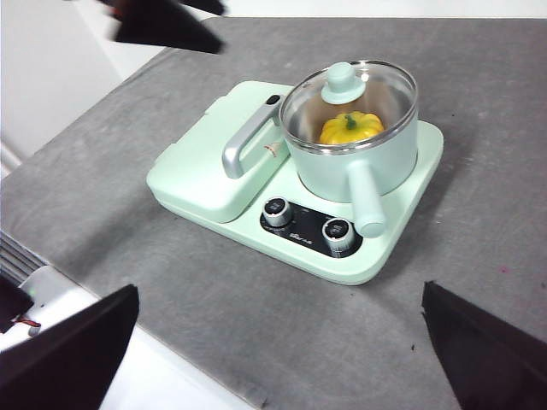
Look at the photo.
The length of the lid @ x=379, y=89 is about 0.157 m.
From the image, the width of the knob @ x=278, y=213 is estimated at 0.033 m.
